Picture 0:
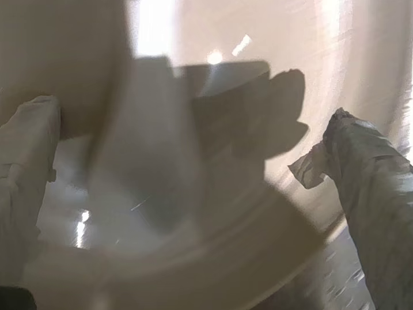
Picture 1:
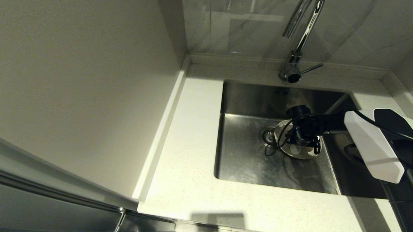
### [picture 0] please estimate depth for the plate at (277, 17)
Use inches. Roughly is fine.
I'd estimate 6 in.

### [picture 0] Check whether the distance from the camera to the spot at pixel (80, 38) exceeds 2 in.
yes

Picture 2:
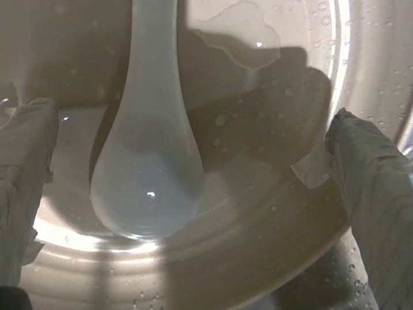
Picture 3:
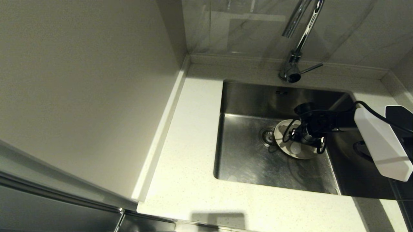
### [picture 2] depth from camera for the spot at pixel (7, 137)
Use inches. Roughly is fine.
That's 4 in.

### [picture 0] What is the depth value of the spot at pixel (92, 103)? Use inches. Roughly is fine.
Estimated at 5 in.

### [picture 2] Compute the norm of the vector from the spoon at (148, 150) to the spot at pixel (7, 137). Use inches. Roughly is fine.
Roughly 2 in.

